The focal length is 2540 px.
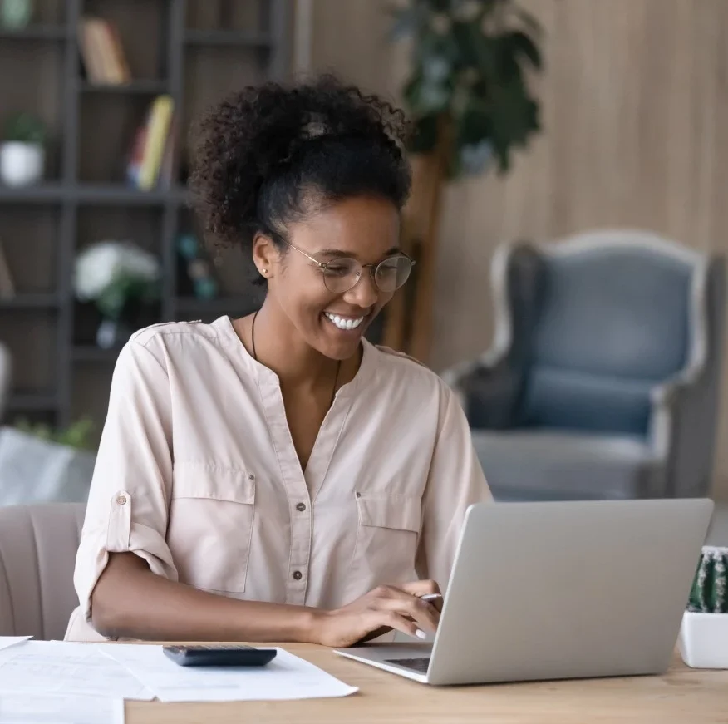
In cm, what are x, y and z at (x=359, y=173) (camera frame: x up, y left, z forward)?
(25, 1, 340)

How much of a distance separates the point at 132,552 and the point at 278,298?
531mm

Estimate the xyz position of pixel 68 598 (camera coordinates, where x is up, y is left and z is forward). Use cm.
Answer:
(-31, 39, 338)

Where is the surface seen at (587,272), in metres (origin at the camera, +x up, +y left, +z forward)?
(0.34, -0.84, 9.55)

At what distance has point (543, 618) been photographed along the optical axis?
2.43 metres

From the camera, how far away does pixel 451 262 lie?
1186 cm

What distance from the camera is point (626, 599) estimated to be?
250 cm

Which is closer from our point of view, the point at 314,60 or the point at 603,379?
the point at 603,379

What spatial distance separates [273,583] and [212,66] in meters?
7.47

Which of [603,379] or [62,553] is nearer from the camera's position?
[62,553]

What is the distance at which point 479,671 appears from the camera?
242 centimetres

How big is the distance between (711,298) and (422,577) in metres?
5.51

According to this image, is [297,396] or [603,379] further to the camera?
[603,379]

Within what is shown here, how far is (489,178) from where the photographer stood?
11939 millimetres

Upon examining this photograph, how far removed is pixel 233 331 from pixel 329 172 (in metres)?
0.29

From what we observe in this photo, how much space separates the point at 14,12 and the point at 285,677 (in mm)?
7842

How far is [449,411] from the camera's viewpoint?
3646mm

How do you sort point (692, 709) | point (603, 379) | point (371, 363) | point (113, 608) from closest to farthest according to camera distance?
point (692, 709) < point (113, 608) < point (371, 363) < point (603, 379)

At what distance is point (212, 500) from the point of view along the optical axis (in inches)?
129

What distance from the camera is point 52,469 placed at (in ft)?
14.9

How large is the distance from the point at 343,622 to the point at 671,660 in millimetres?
359

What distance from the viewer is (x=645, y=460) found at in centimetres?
836

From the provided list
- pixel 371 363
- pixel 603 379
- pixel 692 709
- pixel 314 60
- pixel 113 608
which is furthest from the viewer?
pixel 314 60
